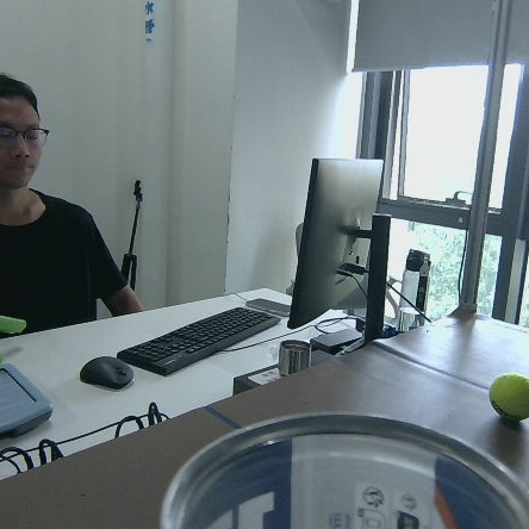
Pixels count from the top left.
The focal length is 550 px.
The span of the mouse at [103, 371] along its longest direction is ten centimetres.
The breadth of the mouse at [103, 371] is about six centimetres.
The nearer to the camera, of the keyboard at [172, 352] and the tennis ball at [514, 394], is the tennis ball.
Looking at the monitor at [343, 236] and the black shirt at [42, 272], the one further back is the black shirt.
